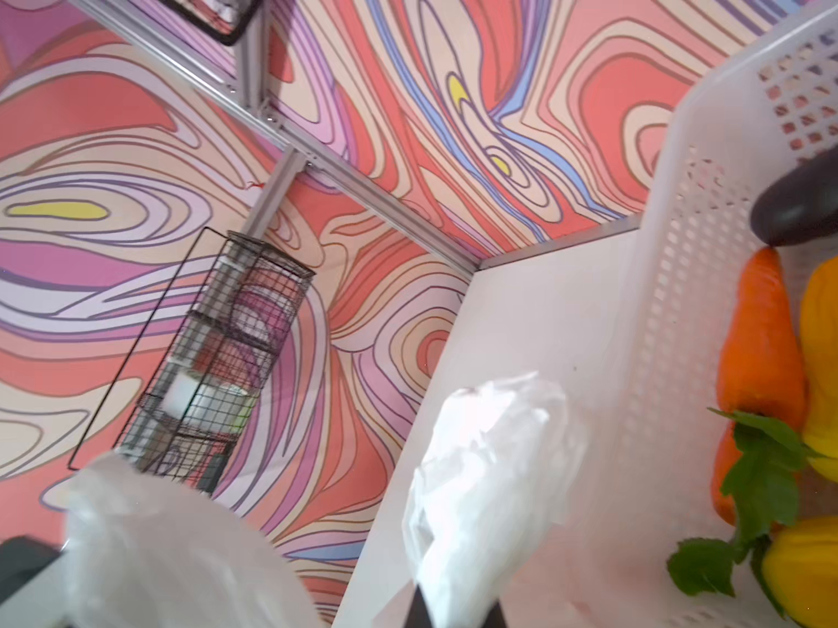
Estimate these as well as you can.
**Question:** If the gripper needs to retreat from the carrot at (762, 367), does it go left or right from the camera's viewpoint?
**Answer:** Left.

**Question:** If someone accidentally deleted half the image and the eggplant at (828, 194) survived, which half went, left or right?
**Answer:** Left.

